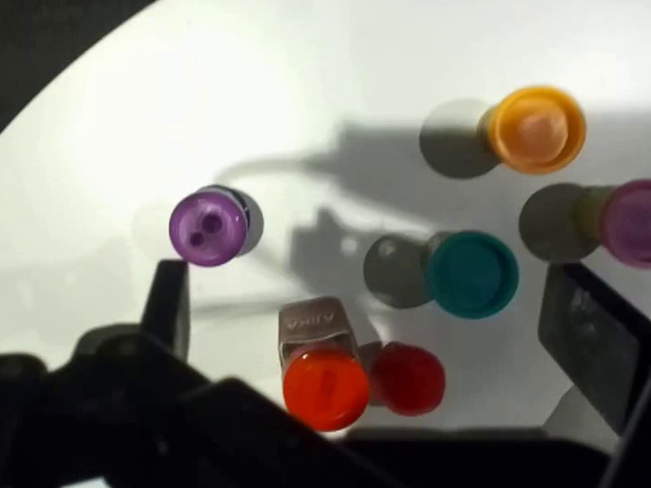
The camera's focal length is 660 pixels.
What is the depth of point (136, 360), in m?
0.111
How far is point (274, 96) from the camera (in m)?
0.427
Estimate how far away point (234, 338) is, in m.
0.438
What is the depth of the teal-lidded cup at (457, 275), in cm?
35.8
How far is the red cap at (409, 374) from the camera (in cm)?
40.4
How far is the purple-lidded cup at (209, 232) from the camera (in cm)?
37.1
